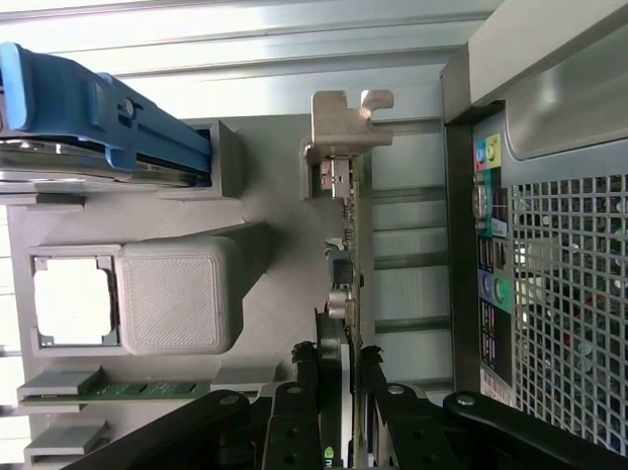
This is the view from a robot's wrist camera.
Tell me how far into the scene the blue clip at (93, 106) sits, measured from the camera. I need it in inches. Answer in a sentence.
The estimated depth of the blue clip at (93, 106) from the camera is 3.5 inches.
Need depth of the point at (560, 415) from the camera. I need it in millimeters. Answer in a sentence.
In camera coordinates, the point at (560, 415) has a depth of 151 millimeters.
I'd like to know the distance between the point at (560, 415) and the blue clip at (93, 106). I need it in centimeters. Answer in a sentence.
The direct distance between the point at (560, 415) and the blue clip at (93, 106) works out to 18.6 centimeters.
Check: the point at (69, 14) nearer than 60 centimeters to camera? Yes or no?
yes
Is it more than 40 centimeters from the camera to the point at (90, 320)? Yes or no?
no
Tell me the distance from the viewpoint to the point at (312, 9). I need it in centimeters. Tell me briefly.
The depth of the point at (312, 9) is 23.1 centimeters.
